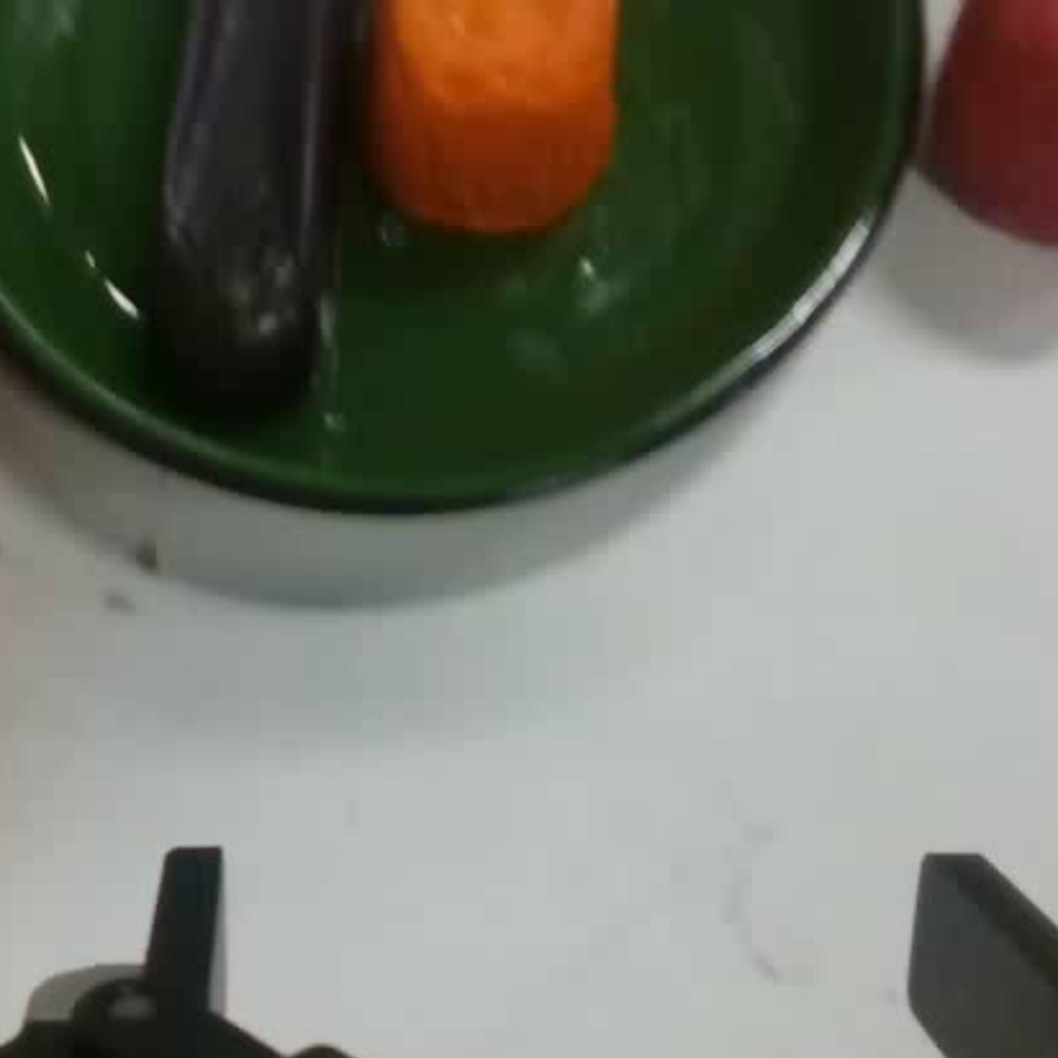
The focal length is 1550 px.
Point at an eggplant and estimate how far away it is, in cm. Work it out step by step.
Position in the image: (252, 178)
Edges: (165, 188), (334, 207)
Size in pixels = √((334 - 165)² + (207 - 188)²) = 170 px
Real size ≈ 3.6 cm
Distance = focal length × real size / size in pixels = 1550 × 3.6 / 170 = 32.8 cm
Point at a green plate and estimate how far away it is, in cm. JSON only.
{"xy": [496, 371], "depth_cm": 34.8}
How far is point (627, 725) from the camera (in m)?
0.334
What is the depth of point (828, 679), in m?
0.334
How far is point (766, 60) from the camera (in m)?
0.359
